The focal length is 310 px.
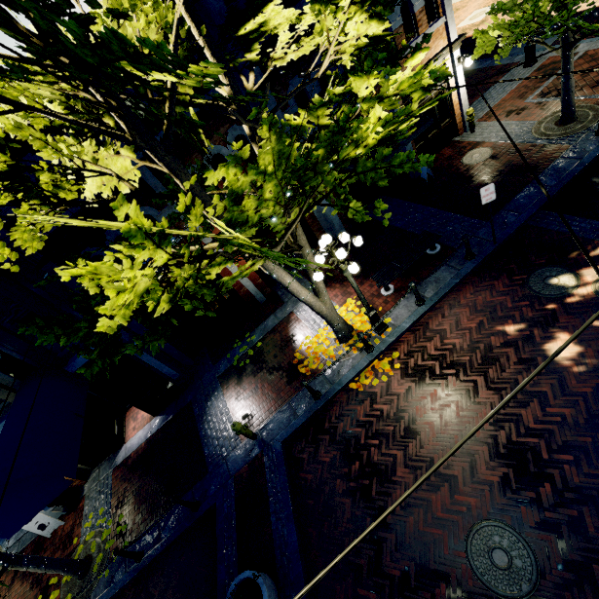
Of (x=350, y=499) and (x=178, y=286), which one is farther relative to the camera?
(x=350, y=499)

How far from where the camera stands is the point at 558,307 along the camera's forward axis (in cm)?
721

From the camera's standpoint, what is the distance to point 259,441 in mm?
8834

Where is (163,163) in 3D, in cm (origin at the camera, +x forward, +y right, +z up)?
(522, -228, 228)

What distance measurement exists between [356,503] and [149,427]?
8528 millimetres

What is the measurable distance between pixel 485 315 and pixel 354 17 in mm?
7089

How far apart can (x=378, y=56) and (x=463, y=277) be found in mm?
6626

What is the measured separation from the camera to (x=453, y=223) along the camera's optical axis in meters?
10.4

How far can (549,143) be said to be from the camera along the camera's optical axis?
10.4 meters

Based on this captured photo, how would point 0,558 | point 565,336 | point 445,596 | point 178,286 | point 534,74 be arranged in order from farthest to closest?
point 534,74
point 0,558
point 565,336
point 445,596
point 178,286

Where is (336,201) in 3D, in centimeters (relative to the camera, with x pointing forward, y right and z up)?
(550, 65, 172)

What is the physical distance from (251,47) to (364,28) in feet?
8.87

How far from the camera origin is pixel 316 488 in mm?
7388

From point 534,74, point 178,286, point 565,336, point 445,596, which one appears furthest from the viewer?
point 534,74

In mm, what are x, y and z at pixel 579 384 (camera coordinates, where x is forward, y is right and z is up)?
(6123, 5477, -1668)

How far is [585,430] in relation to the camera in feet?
18.5

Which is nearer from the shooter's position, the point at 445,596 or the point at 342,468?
the point at 445,596

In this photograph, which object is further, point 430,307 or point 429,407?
point 430,307

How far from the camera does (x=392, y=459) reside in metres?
6.96

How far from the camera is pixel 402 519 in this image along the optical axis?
617 cm

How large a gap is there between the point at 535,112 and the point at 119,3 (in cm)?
1392

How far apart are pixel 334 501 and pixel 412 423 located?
2.50 metres

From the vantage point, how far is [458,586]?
5217mm
